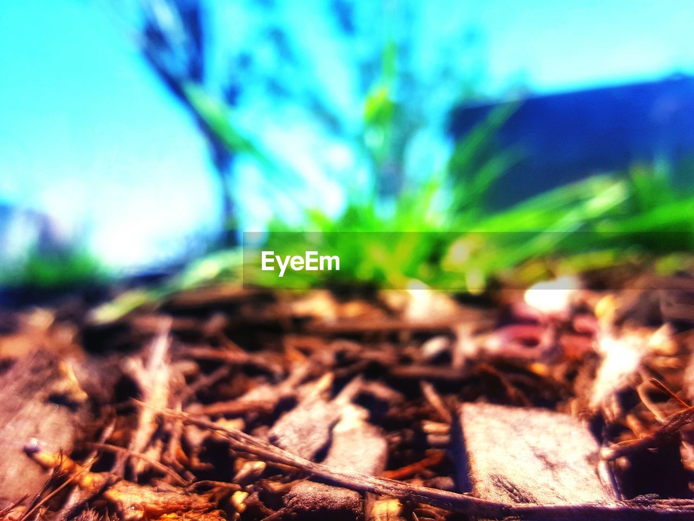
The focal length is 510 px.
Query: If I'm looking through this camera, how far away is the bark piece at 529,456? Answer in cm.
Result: 11cm
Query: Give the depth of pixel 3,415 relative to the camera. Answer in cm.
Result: 13cm
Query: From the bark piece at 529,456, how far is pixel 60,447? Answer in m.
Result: 0.11m
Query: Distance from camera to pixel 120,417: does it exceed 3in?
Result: yes
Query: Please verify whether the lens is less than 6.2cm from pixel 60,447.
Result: no
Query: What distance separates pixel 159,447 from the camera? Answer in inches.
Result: 5in
